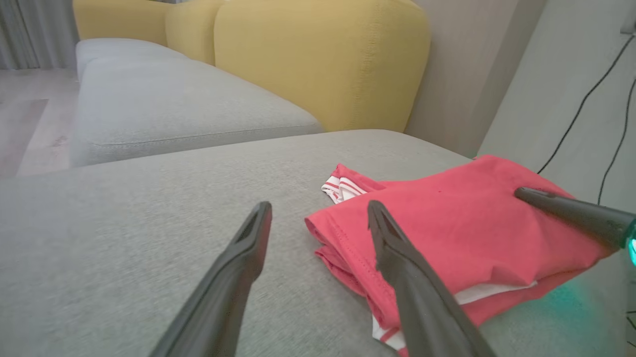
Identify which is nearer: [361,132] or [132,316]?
[132,316]

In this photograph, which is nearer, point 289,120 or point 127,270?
point 127,270

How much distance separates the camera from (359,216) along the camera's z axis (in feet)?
0.61

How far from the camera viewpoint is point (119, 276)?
0.14 m

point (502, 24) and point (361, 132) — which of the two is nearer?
point (361, 132)

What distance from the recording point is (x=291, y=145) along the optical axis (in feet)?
1.23

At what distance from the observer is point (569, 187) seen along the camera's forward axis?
0.72 m

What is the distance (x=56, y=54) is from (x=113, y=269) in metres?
3.50

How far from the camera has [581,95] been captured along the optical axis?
0.67m

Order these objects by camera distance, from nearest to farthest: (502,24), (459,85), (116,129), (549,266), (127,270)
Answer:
(127,270), (549,266), (116,129), (502,24), (459,85)

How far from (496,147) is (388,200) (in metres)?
0.90

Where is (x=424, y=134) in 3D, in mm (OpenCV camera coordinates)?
(362, -189, 825)

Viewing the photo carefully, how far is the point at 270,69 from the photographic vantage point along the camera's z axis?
93.2cm

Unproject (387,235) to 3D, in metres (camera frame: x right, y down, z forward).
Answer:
(0.024, 0.016, 0.085)

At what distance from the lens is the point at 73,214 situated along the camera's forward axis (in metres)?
0.18

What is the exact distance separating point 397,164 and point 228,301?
0.33 meters

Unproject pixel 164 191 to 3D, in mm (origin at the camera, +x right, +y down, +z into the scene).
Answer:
(-144, 2, 226)

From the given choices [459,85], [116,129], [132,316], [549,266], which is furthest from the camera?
[459,85]

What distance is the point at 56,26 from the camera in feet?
7.02

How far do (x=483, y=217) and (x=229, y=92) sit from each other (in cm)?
66.5

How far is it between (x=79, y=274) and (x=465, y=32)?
0.90 m

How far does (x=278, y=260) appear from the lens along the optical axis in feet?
0.57

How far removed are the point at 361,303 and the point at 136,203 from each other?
200mm
